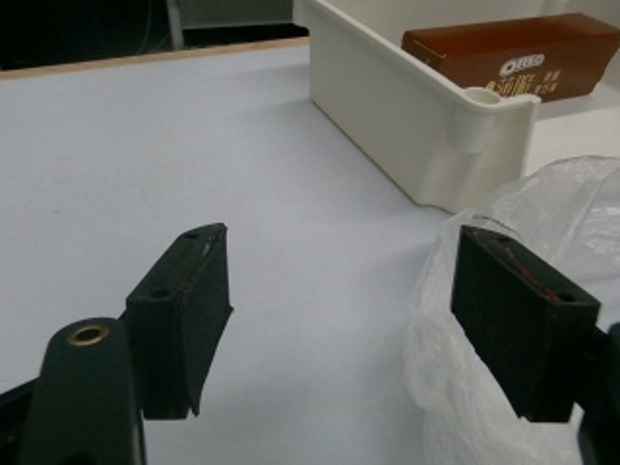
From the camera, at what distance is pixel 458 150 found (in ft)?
0.665

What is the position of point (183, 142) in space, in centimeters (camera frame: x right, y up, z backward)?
(-8.6, 6.1, -28.4)

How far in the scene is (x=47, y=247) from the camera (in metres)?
0.212

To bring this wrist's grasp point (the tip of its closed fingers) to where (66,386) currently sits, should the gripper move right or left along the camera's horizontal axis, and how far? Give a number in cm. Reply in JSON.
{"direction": "left", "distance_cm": 4.0}

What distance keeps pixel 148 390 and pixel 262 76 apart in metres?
0.332

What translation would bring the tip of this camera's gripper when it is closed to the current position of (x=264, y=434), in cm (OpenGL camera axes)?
(-2.5, -6.8, -4.3)

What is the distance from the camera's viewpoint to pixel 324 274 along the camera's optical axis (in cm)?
21.4

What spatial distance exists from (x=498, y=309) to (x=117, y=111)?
0.994 ft

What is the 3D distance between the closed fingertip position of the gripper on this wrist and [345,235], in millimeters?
121

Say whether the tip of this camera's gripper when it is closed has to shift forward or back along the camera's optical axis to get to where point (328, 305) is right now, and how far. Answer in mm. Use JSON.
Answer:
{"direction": "forward", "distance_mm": 87}

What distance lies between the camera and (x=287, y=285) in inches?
8.14

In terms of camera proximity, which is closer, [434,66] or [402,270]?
[402,270]

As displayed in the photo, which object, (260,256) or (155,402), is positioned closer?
(155,402)

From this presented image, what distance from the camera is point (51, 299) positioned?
19.0 cm

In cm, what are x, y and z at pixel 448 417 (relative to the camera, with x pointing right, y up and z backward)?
(5.2, -6.9, -15.7)

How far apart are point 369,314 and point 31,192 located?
20.3cm

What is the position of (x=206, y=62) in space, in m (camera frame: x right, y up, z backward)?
(-0.093, 0.151, -0.373)

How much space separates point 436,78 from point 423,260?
0.300ft

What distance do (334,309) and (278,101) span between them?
0.647 ft

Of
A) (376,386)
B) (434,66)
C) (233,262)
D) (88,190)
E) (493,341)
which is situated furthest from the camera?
(434,66)

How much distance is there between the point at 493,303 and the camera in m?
0.087

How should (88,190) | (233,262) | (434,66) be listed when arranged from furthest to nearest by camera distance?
(434,66) > (88,190) > (233,262)

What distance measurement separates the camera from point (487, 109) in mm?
184

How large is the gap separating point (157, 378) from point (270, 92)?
30.5cm

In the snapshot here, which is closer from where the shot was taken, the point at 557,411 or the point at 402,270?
the point at 557,411

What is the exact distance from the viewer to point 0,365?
16.7cm

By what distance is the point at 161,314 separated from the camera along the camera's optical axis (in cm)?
6.9
